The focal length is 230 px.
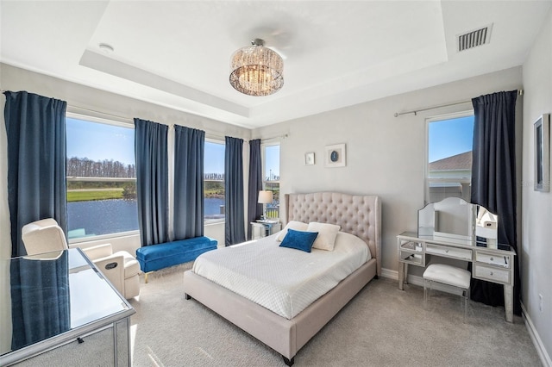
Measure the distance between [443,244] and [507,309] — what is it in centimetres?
76

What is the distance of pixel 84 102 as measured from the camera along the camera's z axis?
10.0 feet

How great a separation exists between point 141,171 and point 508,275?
462cm

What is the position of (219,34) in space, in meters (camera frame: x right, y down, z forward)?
(-0.56, -1.47, 2.29)

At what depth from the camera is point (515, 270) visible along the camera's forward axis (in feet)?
7.97

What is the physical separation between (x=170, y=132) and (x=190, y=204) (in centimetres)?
128

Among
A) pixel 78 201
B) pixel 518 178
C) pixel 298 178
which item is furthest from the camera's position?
pixel 298 178

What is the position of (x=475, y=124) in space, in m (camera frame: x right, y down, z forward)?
(2.34, -0.69, 2.73)

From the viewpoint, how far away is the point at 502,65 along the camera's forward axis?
253 centimetres

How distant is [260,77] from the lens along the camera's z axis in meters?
2.35

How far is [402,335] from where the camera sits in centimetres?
213

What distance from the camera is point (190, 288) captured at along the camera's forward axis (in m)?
2.71

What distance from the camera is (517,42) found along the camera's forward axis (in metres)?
2.13

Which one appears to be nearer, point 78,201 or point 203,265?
point 203,265

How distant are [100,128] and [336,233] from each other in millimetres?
3672

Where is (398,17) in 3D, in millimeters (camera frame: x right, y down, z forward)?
(1080, -1470, 2061)

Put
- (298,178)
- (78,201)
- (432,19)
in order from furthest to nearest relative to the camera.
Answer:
(298,178)
(78,201)
(432,19)

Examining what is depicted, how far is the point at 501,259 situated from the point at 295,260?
209cm

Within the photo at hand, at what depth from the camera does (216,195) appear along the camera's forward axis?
480 centimetres

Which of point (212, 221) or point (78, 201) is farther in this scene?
point (212, 221)

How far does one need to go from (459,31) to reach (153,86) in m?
3.38

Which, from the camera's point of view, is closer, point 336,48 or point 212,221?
point 336,48

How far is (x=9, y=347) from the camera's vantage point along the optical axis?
763mm
